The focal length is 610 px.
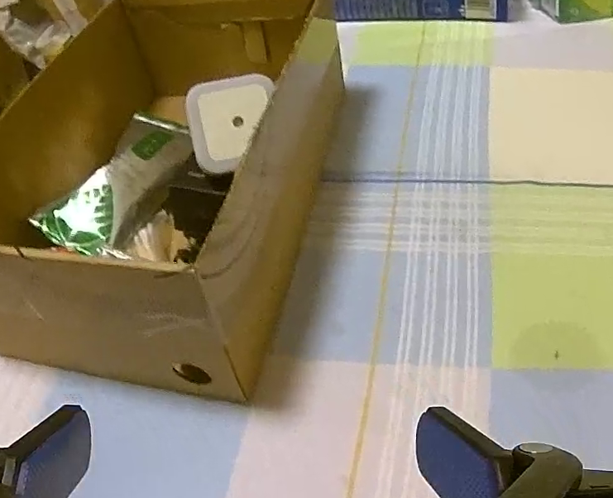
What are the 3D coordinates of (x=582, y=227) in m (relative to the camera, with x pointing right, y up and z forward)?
(0.212, 0.017, 0.442)

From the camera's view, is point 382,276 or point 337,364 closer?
point 337,364

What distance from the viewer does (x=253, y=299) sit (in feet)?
1.216

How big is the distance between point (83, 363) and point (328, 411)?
0.168 meters

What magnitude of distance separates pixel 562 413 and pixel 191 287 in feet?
0.761

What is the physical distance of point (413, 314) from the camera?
0.412 metres

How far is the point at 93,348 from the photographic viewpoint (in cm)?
37.4

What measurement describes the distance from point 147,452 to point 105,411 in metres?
0.046

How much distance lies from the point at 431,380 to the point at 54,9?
46.56 inches

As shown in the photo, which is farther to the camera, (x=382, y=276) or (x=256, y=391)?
(x=382, y=276)

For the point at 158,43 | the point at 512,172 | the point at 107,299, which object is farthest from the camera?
the point at 158,43

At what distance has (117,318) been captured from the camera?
33.6 cm

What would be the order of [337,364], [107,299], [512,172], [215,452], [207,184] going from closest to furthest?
[107,299]
[215,452]
[337,364]
[207,184]
[512,172]

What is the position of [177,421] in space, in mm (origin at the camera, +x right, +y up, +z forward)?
(-81, -110, 378)

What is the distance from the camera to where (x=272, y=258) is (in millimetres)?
400

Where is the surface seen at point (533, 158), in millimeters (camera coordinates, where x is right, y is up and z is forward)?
(195, 77, 501)

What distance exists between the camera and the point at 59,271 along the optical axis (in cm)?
31.5

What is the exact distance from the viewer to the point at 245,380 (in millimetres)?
371

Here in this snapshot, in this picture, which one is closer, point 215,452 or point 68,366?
point 215,452

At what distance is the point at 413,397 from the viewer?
370 millimetres

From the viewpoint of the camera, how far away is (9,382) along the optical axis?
0.413m

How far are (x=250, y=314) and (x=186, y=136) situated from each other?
0.789 feet

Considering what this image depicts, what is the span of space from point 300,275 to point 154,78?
0.998 feet
